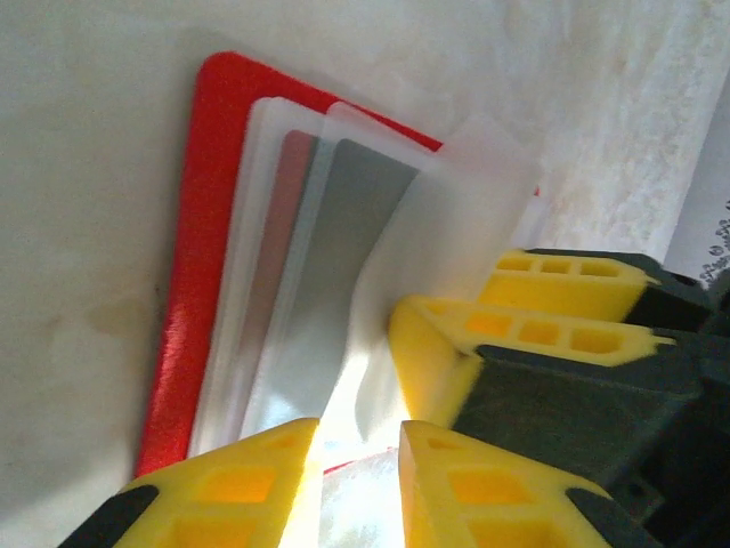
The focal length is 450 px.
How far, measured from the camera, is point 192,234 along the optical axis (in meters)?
0.083

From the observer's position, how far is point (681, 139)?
41.5 centimetres

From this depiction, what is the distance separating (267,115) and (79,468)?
7.6cm

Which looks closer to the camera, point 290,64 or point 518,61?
point 290,64

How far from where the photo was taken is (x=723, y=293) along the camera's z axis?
4.69 inches

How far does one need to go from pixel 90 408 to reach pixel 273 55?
76 mm

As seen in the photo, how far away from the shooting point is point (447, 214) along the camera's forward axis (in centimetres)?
13.2

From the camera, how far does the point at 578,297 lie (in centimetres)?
12.6

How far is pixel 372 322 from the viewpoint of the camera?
12.6 cm

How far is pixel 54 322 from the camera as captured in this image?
0.243 feet

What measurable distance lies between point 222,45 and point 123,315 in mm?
53

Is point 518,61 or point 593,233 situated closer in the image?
point 518,61

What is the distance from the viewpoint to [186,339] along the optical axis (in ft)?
0.291

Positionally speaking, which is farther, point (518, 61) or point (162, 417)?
point (518, 61)

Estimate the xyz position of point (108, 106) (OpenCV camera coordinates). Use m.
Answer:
(-0.040, -0.027, 0.071)

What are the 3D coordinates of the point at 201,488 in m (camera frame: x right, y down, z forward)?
(-0.023, 0.031, 0.066)

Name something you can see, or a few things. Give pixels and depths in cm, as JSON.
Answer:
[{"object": "grey card", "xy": [342, 263], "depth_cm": 11.1}]

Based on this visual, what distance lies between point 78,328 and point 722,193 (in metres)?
0.715
